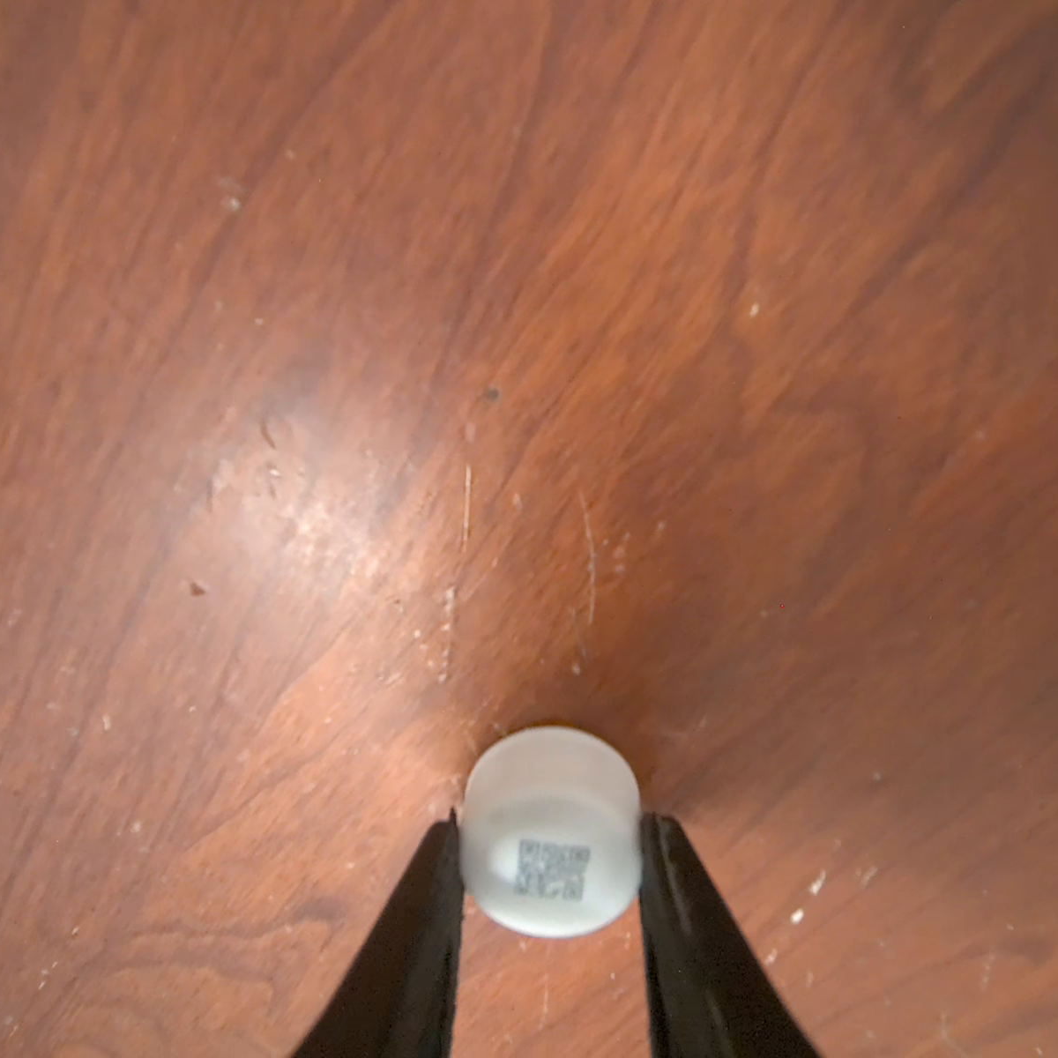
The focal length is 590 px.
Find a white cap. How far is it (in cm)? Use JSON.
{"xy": [548, 824], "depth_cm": 8.5}
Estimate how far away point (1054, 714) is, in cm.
9.6
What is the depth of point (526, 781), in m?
0.087
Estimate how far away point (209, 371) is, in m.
0.081
